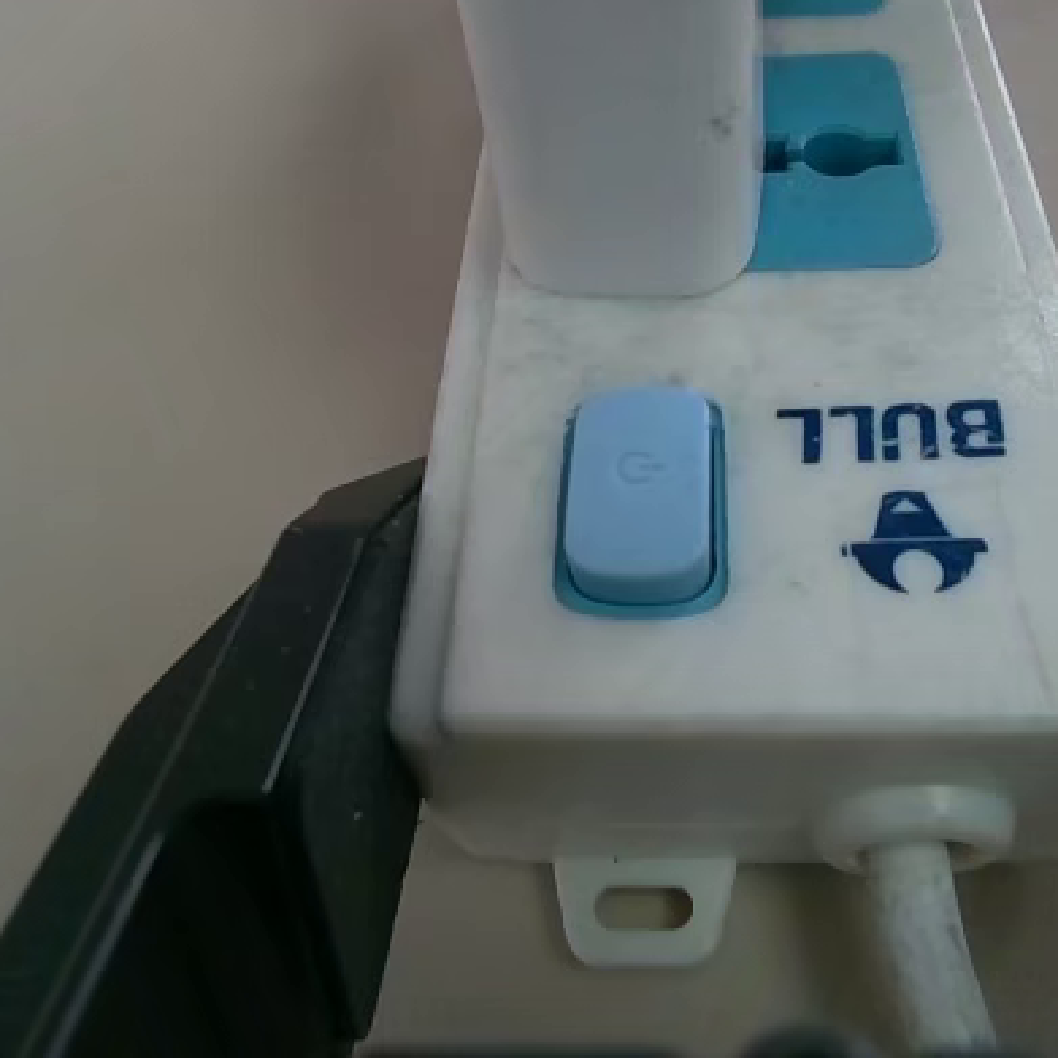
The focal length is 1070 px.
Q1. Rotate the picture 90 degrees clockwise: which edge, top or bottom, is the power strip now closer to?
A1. bottom

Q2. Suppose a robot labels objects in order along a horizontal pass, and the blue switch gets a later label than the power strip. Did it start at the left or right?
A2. right

